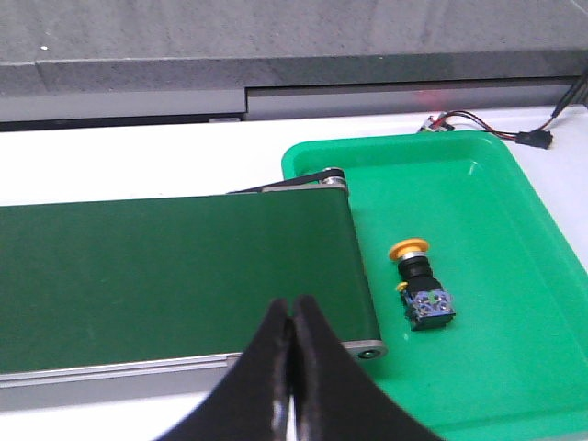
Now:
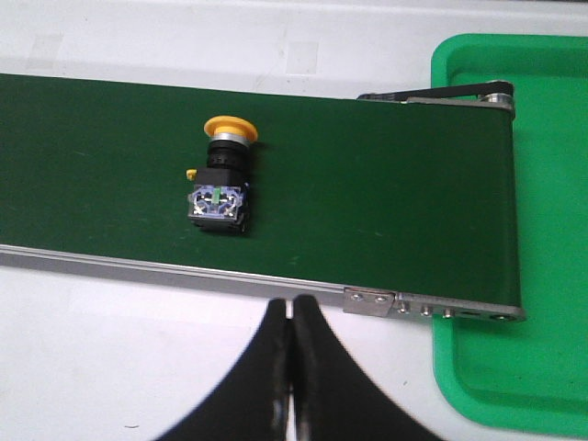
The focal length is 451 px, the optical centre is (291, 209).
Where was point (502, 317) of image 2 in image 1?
[367, 353]
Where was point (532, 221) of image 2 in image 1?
[385, 277]
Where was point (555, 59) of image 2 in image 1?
[375, 151]
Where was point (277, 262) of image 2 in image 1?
[160, 345]
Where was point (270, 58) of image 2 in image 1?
[143, 175]
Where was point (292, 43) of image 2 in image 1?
[162, 162]
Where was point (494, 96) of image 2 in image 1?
[330, 179]
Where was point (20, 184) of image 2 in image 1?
out of view
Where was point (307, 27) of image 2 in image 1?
[174, 148]
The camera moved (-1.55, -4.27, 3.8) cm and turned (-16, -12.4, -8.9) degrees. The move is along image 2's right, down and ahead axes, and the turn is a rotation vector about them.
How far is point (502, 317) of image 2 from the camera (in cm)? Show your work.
In image 1: (367, 353)
Lens distortion: small
With the camera's turn undone = (367, 353) rotated by (16, 12.4, 8.9) degrees = (452, 244)
Disparity in y = 244 - 317 = -73 px
Pixels from centre = 244 - 209 = 35 px
Depth = (focal length × move down - pixels from centre × move ahead) / disparity = (451 × (-4.27) - 35 × 3.8) / (-73) = (-1925.77 - 133) / (-73) = -2058.77 / (-73) = 28.2 cm
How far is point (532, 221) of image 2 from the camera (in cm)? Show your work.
In image 1: (385, 277)
Lens distortion: small
With the camera's turn undone = (385, 277) rotated by (16, 12.4, 8.9) degrees = (490, 173)
Disparity in y = 173 - 221 = -48 px
Pixels from centre = 173 - 209 = -36 px
Depth = (focal length × move down - pixels from centre × move ahead) / disparity = (451 × (-4.27) - (-36) × 3.8) / (-48) = (-1925.77 - (-136.8)) / (-48) = -1788.97 / (-48) = 37.3 cm
